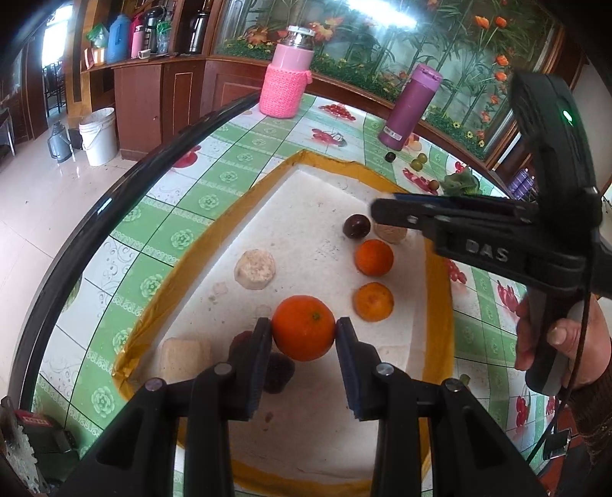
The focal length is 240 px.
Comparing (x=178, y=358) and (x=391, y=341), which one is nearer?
(x=178, y=358)

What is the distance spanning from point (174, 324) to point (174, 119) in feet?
4.752

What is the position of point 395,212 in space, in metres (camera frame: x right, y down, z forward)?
(0.061, -0.033, 0.144)

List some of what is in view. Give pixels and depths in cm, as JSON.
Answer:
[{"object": "beige block", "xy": [186, 359], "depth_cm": 10.7}, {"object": "dark plum", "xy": [356, 226], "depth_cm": 22.8}]

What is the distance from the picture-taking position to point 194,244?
137 millimetres

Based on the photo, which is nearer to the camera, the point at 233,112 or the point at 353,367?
the point at 353,367

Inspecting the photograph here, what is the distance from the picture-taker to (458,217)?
9.7cm

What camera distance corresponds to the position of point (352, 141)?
40.4 centimetres

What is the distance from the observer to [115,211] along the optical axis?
0.168 m

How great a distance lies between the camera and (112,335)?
0.397 ft

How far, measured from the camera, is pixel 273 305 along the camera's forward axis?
0.175m

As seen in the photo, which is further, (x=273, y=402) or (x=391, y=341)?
(x=391, y=341)

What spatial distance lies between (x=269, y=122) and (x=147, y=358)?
39.1cm

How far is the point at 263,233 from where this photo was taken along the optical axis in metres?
0.210

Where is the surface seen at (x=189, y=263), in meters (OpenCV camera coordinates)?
(-0.072, 0.000, 0.139)

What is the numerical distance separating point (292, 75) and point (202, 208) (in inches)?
11.47

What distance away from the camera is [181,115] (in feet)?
3.481

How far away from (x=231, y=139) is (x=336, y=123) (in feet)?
0.874
